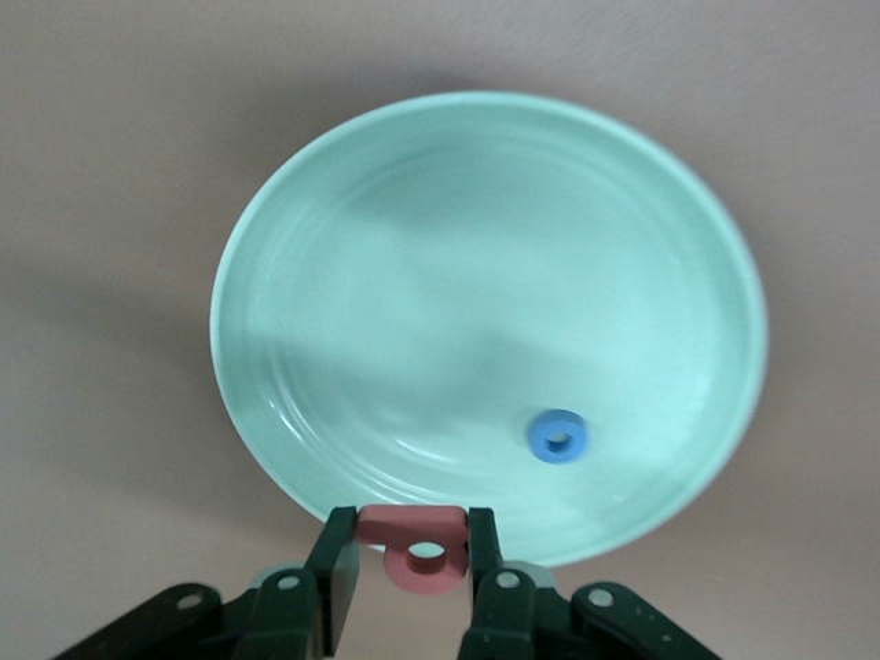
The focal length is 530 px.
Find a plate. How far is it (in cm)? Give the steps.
Pixel: (472, 261)
Endpoints: (221, 261), (762, 378)
Apparent size = sqrt((762 - 221)^2 + (378 - 261)^2) = 554 px
True size: about 19.1 cm
Distance from the camera = focal length * true size / apparent size = 530 * 19.1 / 554 = 18.3 cm
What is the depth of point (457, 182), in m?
0.18
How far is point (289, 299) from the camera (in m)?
0.20
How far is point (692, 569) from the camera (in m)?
0.26
